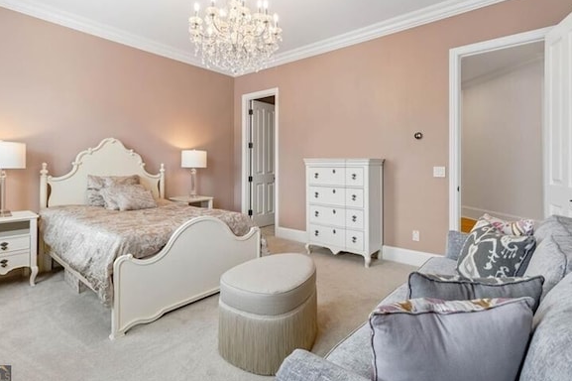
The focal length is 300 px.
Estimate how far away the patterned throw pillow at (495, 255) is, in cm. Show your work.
Edges: (460, 250), (531, 250)
True span ~ 34.9 cm
Span in the image = 531 - 460 = 71 px
Distance from the camera = focal length * true span / span in the image = 300 * 34.9 / 71 = 147.5 cm
